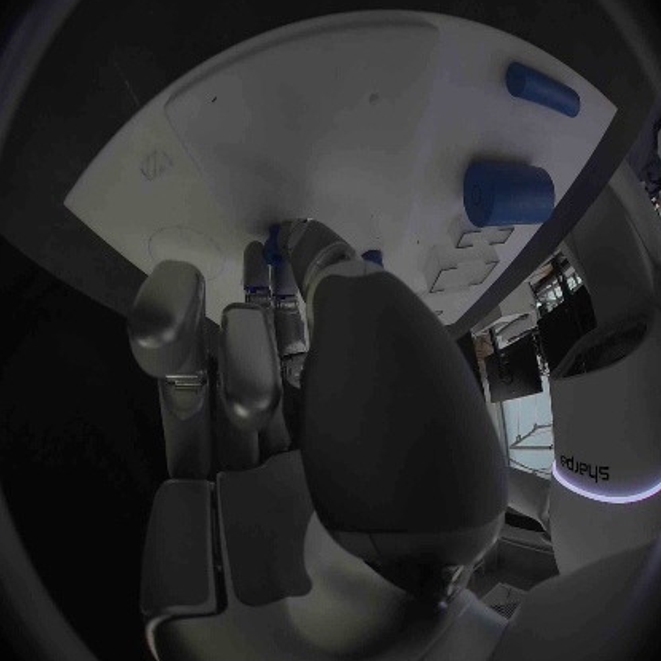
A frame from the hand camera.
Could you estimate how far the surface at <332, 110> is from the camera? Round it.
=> 7cm
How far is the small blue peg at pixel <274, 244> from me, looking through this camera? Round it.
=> 11cm
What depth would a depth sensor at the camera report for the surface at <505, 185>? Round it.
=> 9cm
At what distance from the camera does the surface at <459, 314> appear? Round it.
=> 35cm
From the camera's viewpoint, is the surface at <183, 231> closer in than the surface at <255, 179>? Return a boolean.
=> false
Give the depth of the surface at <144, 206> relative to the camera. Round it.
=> 9cm
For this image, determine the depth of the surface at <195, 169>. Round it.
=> 9cm
